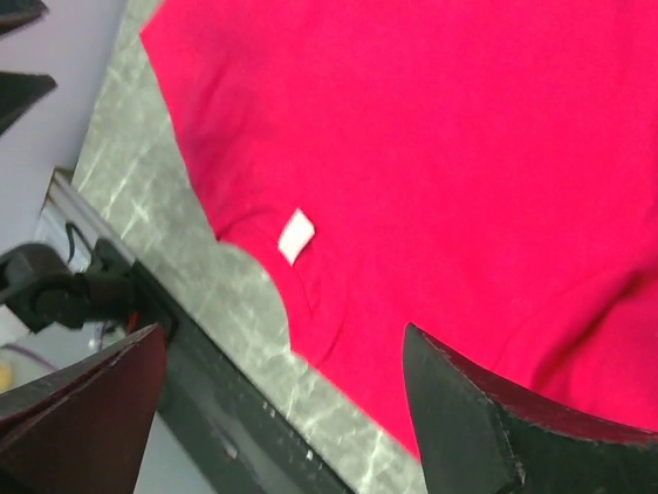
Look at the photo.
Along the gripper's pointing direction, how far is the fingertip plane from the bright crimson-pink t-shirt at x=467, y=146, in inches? About 7.8 in
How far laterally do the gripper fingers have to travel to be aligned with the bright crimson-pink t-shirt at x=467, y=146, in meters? Right: 0.123 m
